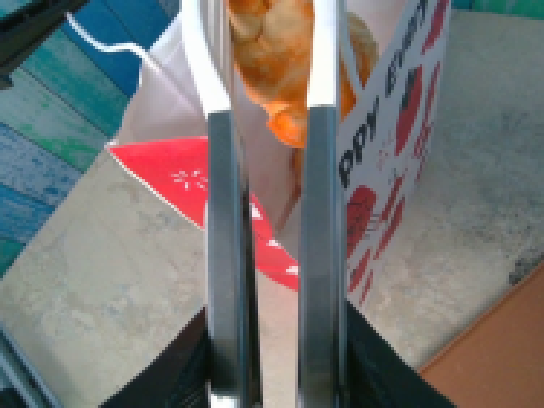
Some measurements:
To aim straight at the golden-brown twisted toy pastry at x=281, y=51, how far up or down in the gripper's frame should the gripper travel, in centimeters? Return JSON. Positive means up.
{"up_cm": 6.6}

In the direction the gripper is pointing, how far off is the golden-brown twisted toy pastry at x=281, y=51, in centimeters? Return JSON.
{"answer_cm": 6.4}

